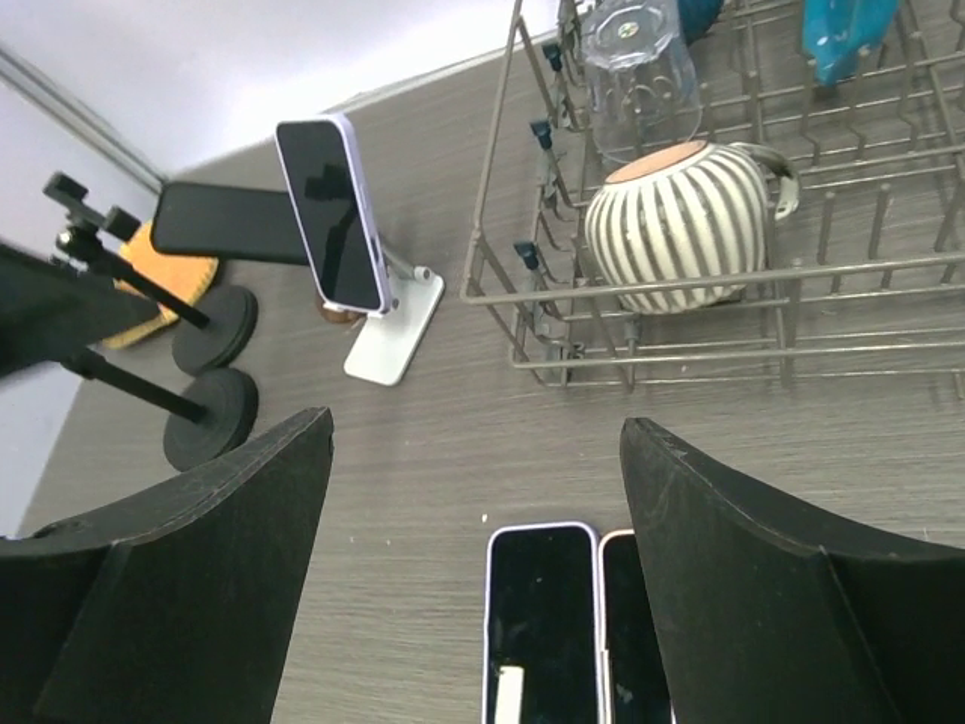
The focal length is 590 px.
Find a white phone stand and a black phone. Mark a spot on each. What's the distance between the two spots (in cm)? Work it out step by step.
White phone stand: pixel (383, 350), depth ~ 51.8 cm
Black phone: pixel (202, 219), depth ~ 49.1 cm
Difference in the image plane ~ 18.4 cm
Depth difference = 51.8 - 49.1 = 2.7 cm
Total distance = sqrt(difference in the image plane**2 + depth difference**2) = sqrt(18.4**2 + 2.7**2) = 18.6 cm
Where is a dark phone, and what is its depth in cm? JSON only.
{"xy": [540, 622], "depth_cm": 35.6}
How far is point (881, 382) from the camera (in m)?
0.34
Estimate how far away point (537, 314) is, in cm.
37.0
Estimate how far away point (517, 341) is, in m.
0.34
